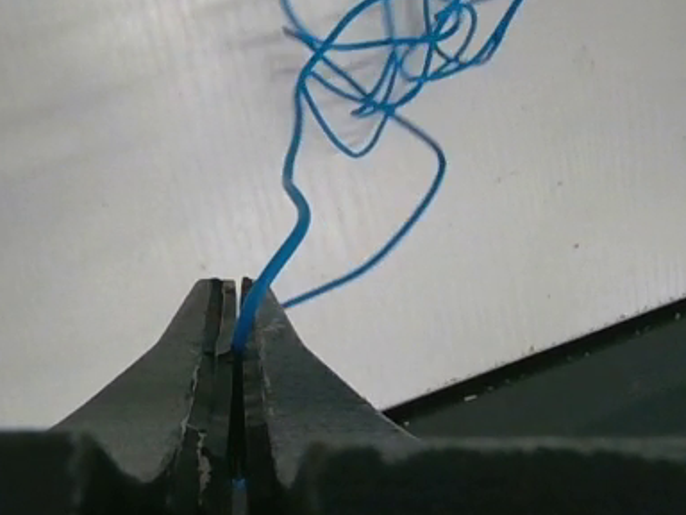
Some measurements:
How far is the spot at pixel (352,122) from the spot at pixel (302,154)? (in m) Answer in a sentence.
The real-world distance between the spot at pixel (352,122) and the spot at pixel (302,154) is approximately 0.022m.
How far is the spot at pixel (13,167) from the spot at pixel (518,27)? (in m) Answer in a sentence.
The real-world distance between the spot at pixel (13,167) and the spot at pixel (518,27) is approximately 0.192m.
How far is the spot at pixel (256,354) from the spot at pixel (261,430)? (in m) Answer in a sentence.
The real-world distance between the spot at pixel (256,354) and the spot at pixel (261,430) is approximately 0.024m.
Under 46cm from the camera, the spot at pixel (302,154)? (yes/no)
yes
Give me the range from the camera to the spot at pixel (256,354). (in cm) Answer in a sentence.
The distance between the lens and the spot at pixel (256,354) is 10.1cm.
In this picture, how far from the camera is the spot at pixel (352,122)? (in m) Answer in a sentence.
In this image, the depth of the spot at pixel (352,122) is roughly 0.282m.
